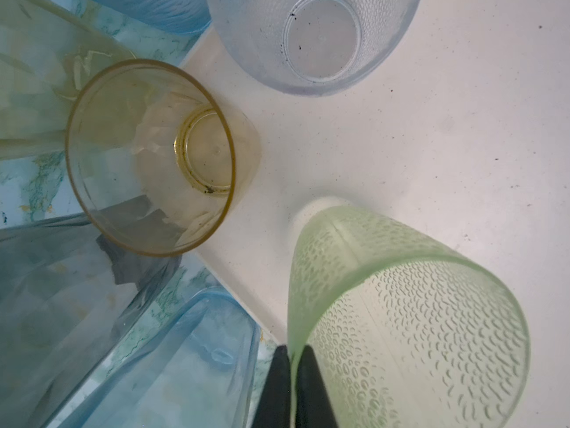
camera range to the spot at (288, 140) - 18.3 centimetres.
more remote of the spot at (429, 1) and the spot at (270, 396) - The spot at (429, 1).
farther from lens, the spot at (301, 50) or the spot at (52, 139) - The spot at (301, 50).
lens-to-spot at (568, 298) distance - 17.8 centimetres.
